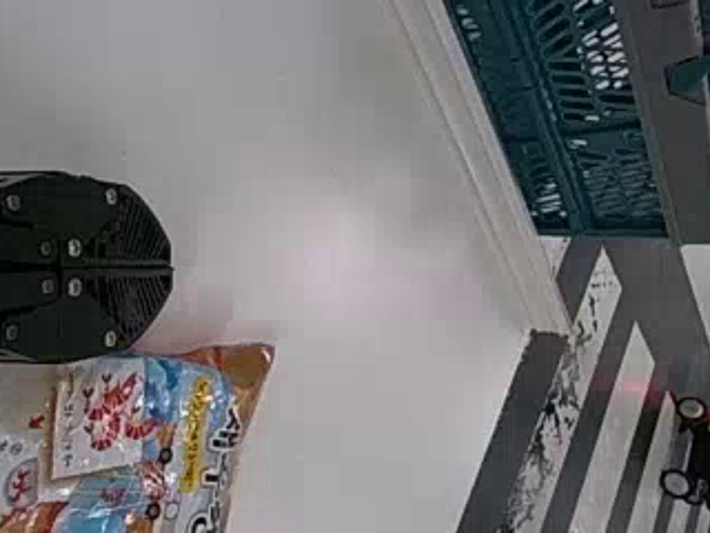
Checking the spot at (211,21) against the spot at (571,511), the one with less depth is the spot at (211,21).
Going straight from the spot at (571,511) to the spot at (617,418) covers 0.7 m.
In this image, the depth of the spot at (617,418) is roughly 2.9 m.
